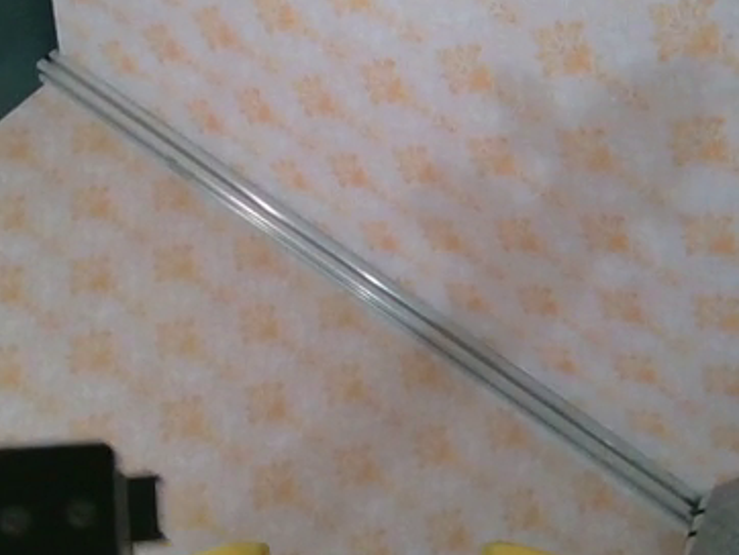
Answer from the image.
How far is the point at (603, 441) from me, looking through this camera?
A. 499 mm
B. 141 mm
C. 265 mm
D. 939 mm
D
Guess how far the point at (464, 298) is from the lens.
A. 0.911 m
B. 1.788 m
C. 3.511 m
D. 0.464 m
A
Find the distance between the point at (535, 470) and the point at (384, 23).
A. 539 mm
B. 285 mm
A
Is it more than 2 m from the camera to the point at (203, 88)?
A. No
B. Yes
A
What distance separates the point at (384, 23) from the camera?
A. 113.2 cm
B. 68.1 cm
B
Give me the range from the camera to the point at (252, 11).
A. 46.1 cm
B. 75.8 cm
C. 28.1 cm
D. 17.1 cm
B
